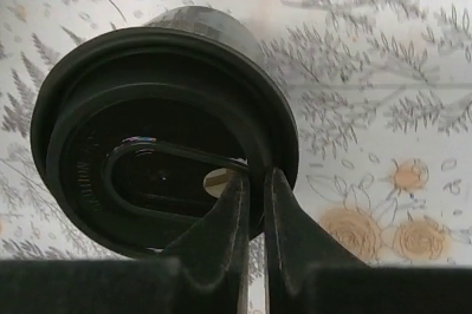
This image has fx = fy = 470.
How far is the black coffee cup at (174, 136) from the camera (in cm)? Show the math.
True size ≈ 8.0 cm
Opposite edges: (46, 182), (283, 97)
Size in the image = √((283 - 46)² + (182 - 97)²) = 252 px
Distance from the camera = focal length × true size / size in the image = 470 × 8.0 / 252 = 14.9 cm
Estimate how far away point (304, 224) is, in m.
0.098
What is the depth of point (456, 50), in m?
0.234
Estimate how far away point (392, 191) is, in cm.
26.4
